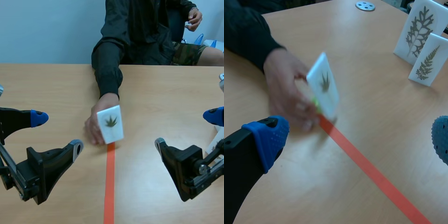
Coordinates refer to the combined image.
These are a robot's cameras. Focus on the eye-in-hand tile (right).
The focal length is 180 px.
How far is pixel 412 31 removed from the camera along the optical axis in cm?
43.9

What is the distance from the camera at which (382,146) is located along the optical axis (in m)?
0.311

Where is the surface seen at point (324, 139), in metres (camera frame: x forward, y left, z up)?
(0.309, 0.020, -0.047)

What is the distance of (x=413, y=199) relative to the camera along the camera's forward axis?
25.8 cm

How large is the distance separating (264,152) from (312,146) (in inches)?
8.23

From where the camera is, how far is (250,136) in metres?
0.085

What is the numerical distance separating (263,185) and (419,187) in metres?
0.229

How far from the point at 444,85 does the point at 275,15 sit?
52.3cm

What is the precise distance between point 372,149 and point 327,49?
30.0cm

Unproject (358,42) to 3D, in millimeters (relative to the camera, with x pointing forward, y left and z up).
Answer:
(524, -64, 199)

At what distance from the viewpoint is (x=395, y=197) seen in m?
0.257

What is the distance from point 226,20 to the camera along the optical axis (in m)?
0.354

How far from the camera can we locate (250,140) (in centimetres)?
8.5

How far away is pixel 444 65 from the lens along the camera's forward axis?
1.639ft

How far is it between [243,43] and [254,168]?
1.097 feet

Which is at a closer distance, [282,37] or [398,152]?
[398,152]

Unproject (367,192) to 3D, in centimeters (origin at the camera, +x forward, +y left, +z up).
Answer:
(26.0, -4.6, -11.7)

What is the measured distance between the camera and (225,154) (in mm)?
71

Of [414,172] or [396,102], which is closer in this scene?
[414,172]

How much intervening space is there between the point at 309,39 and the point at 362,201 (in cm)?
42.3

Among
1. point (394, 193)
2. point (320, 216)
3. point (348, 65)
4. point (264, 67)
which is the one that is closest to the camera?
point (320, 216)

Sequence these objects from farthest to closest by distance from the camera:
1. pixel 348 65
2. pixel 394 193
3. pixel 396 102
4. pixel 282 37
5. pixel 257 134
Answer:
1. pixel 282 37
2. pixel 348 65
3. pixel 396 102
4. pixel 394 193
5. pixel 257 134

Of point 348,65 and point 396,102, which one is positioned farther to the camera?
point 348,65
